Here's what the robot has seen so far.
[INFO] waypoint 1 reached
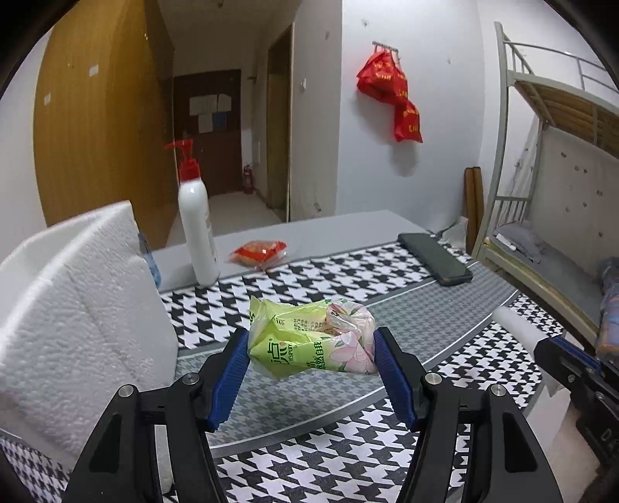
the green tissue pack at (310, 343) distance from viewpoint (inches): 4.2
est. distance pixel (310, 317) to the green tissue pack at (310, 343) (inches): 0.7
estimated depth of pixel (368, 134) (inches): 48.4
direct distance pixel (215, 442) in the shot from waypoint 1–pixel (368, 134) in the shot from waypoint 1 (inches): 59.0
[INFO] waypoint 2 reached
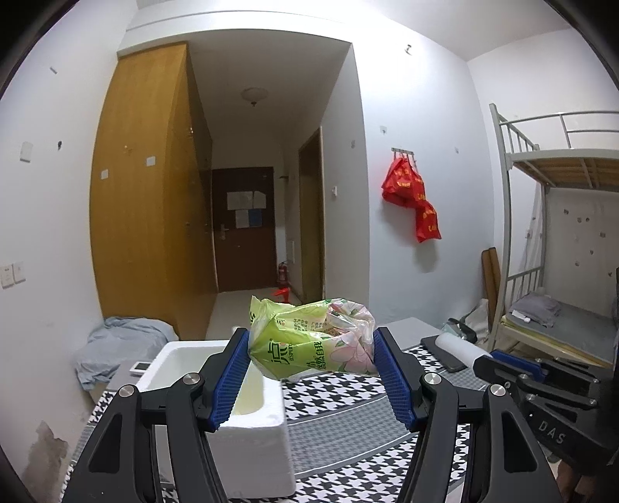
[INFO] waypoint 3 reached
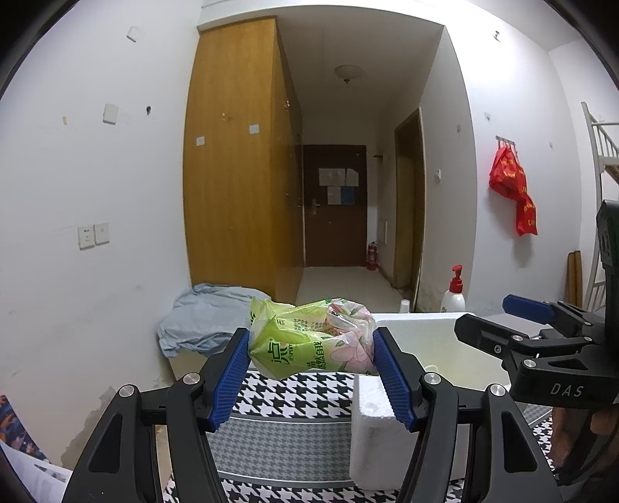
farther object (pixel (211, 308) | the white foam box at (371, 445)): pixel (211, 308)
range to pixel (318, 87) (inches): 92.4
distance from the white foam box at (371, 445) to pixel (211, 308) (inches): 49.1
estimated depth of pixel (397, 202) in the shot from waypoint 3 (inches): 106.6
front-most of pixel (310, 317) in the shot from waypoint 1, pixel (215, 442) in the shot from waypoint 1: pixel (310, 317) in the shot from waypoint 1
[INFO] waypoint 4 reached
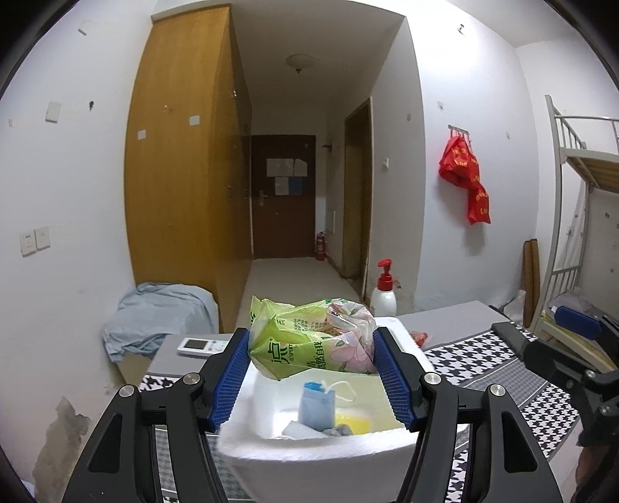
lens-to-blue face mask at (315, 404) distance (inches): 8.9
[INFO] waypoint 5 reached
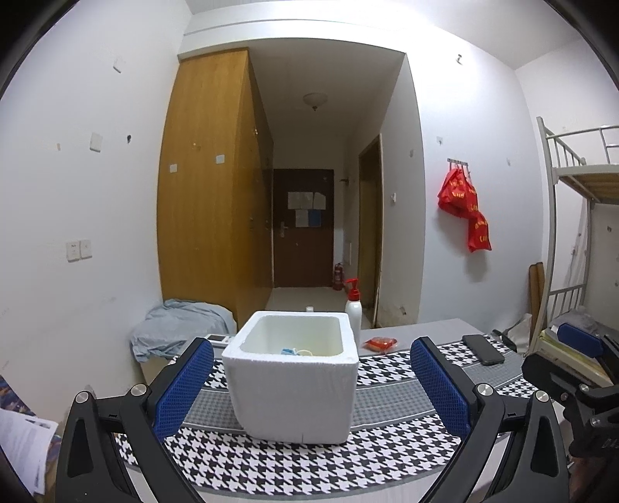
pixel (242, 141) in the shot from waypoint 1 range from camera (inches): 126.8
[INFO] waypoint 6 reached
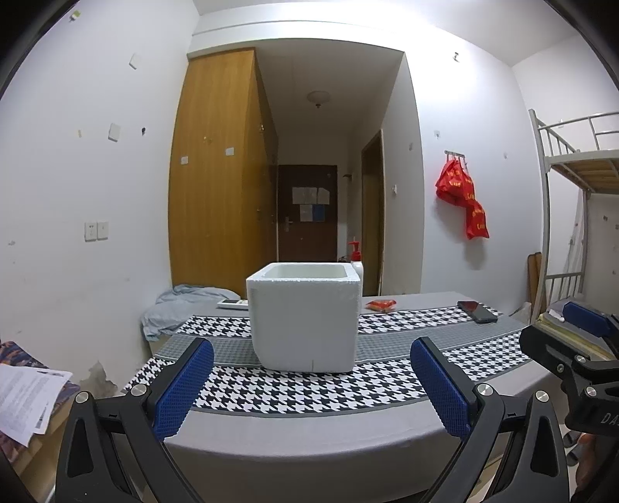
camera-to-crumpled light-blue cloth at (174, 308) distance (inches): 50.4
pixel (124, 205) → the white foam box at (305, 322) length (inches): 51.1
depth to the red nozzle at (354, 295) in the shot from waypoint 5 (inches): 22.0
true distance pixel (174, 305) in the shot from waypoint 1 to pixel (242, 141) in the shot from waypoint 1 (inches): 145.1
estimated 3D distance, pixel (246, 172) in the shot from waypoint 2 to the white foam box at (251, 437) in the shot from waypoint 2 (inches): 158.9
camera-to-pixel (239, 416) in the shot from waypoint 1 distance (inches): 6.7
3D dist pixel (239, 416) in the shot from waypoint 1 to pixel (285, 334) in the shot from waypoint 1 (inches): 4.8
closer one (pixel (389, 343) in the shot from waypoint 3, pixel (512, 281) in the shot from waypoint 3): pixel (389, 343) in the shot from waypoint 3
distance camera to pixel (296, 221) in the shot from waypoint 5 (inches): 158.6
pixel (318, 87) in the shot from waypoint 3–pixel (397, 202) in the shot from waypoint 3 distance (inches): 70.7
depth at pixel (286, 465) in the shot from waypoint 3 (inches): 9.1
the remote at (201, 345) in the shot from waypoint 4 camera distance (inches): 17.8
